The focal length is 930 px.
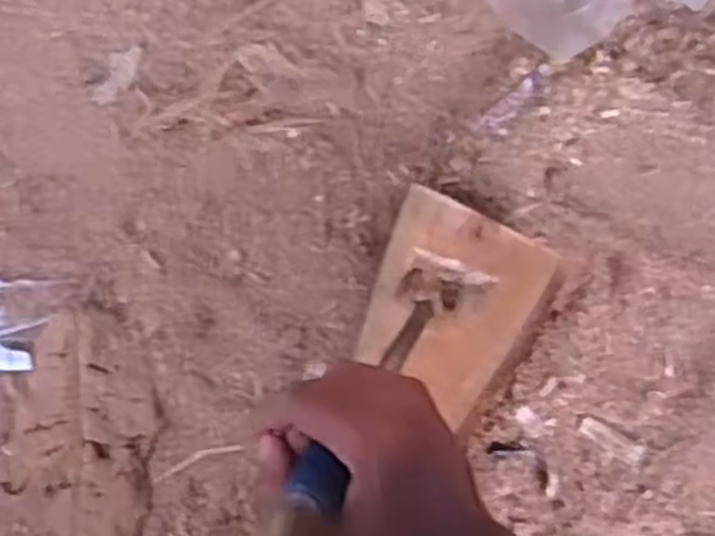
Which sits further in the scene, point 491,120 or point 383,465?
point 491,120

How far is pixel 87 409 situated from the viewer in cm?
56.1

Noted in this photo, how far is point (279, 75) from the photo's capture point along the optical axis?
609 millimetres

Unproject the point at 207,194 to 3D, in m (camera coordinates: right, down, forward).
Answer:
(-0.097, -0.047, 0.596)

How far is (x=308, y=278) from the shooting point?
1.964 feet

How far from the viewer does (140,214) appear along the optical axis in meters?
0.59

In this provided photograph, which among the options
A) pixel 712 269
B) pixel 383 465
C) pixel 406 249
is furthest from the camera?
pixel 712 269

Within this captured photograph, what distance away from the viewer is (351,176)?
0.61 metres

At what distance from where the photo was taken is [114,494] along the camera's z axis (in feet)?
1.80

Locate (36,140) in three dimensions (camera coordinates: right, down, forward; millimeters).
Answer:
(-207, -82, 594)

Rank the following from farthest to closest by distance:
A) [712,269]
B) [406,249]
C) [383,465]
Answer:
[712,269] > [406,249] > [383,465]

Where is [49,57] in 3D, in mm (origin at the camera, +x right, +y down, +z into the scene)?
(-200, -137, 599)

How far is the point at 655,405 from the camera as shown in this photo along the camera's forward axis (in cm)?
61.4

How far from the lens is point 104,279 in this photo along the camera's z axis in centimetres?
58.0

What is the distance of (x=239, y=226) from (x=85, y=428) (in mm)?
159

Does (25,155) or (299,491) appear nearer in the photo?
(299,491)

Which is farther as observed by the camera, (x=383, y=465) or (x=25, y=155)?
(x=25, y=155)

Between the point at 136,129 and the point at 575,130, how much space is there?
0.29 m

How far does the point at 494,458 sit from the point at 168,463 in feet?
0.67

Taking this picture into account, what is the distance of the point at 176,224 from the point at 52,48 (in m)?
0.14

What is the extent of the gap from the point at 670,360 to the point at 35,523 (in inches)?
16.29

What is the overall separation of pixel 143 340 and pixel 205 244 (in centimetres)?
7.2

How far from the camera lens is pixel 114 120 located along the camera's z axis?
0.60 metres
